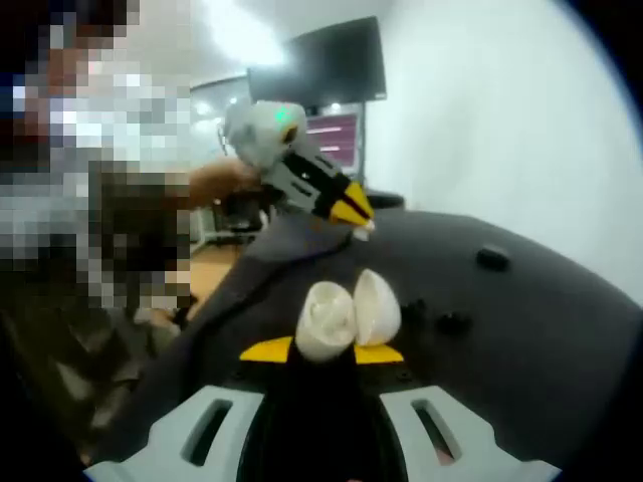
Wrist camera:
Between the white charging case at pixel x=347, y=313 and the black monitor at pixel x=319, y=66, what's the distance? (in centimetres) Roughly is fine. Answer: Best guess: 85 cm.
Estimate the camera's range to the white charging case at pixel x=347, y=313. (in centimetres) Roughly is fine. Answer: Estimated at 11 cm.
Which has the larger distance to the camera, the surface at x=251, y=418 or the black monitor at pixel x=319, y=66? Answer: The black monitor at pixel x=319, y=66, I'd say.
